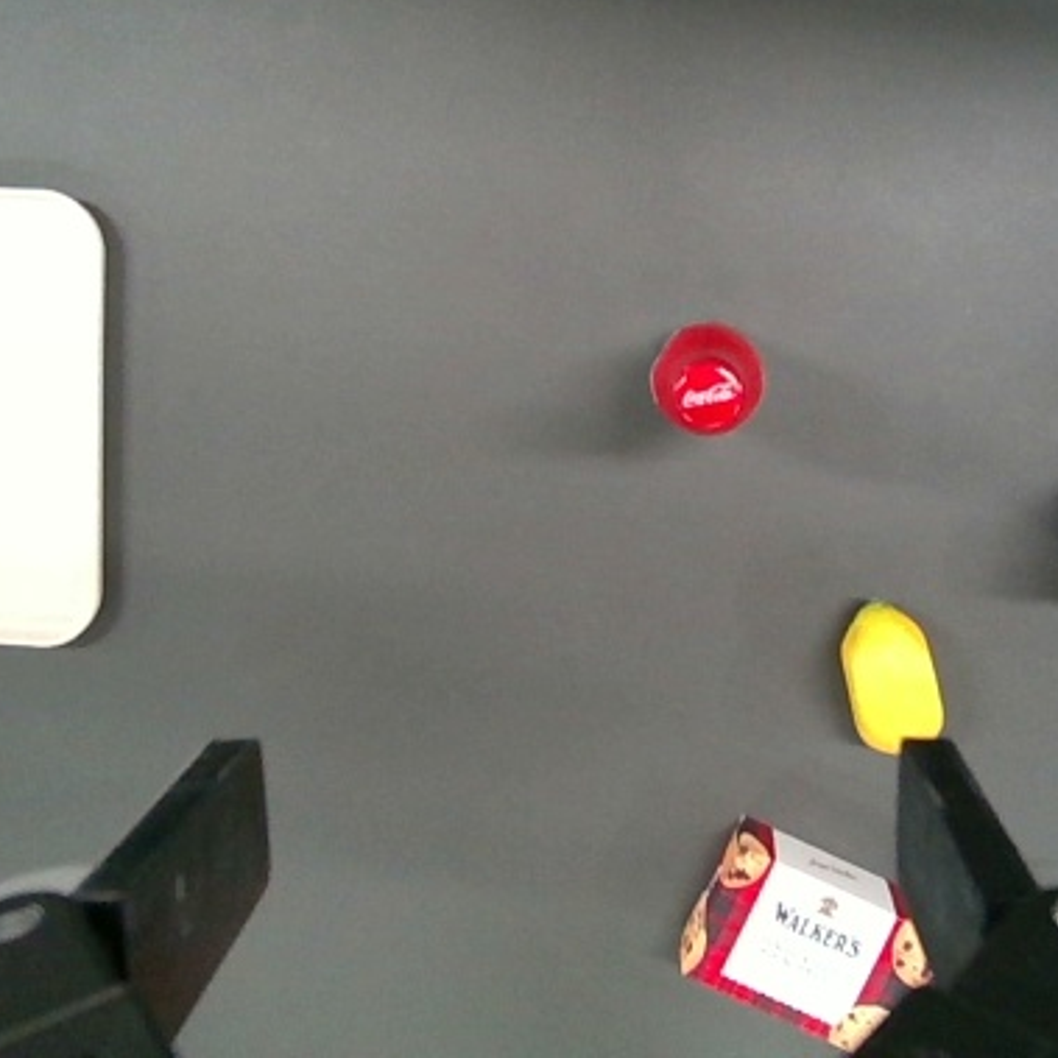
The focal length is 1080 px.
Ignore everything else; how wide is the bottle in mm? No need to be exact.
About 51 millimetres.
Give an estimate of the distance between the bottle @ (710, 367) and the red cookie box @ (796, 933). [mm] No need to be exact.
Looks like 328 millimetres.
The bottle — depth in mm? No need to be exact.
475 millimetres.
